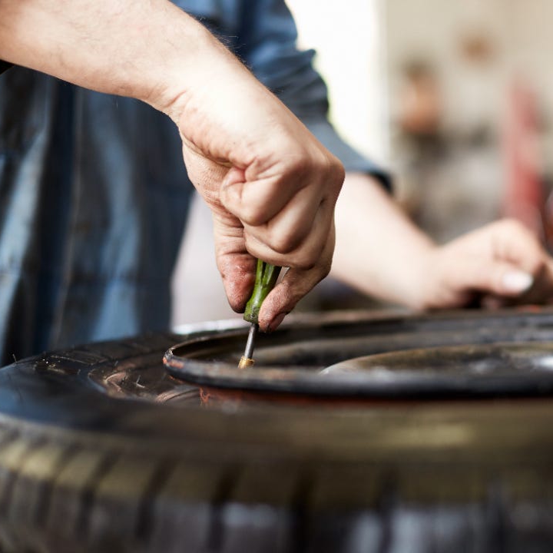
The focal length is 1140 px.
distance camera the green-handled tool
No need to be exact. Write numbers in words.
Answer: twenty-three inches
